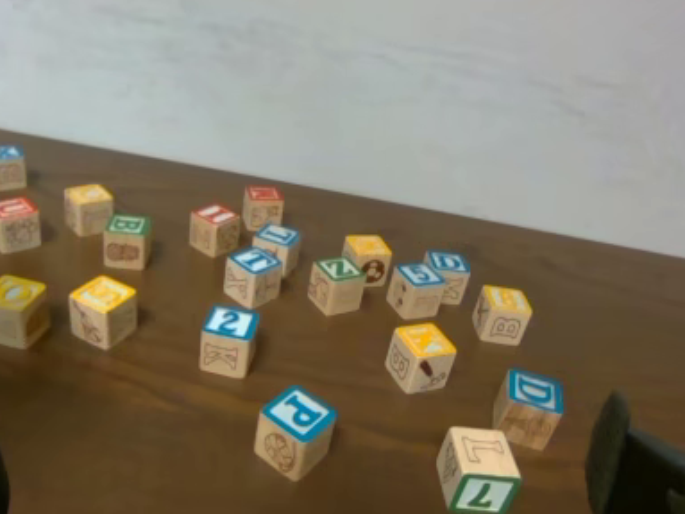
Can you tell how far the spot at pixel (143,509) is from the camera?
about 0.26 m
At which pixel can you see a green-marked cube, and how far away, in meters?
(478,468), 0.29 m
